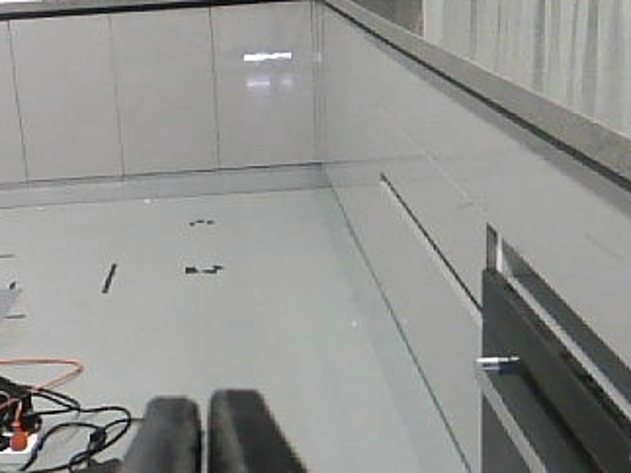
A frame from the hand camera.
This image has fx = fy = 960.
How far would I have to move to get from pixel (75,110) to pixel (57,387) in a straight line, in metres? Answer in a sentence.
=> The vector from pixel (75,110) to pixel (57,387) has a length of 1.776 metres.
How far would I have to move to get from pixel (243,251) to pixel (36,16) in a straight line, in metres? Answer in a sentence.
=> The vector from pixel (243,251) to pixel (36,16) has a length of 1.319 metres.
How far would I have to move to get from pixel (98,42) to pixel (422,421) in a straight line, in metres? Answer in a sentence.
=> The vector from pixel (98,42) to pixel (422,421) has a length of 2.263 metres.
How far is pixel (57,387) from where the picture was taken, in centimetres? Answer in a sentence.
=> From the viewpoint of this photo, pixel (57,387) is 232.7 centimetres away.
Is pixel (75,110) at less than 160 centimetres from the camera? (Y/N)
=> N
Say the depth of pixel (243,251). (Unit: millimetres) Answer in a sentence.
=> From the viewpoint of this photo, pixel (243,251) is 3279 millimetres away.
